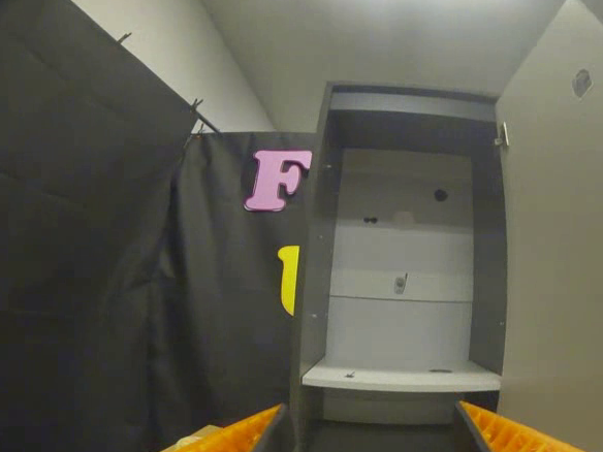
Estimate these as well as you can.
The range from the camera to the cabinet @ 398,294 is 29.3 inches.
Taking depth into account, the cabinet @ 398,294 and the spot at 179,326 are 27.4 inches apart.
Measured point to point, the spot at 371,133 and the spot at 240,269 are 26.1 inches apart.
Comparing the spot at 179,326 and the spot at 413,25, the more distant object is the spot at 413,25.
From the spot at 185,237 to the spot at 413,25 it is 71.4 inches.
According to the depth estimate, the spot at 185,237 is 44.3 inches from the camera.
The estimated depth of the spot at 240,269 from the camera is 44.2 inches.
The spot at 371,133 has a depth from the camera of 29.4 inches.
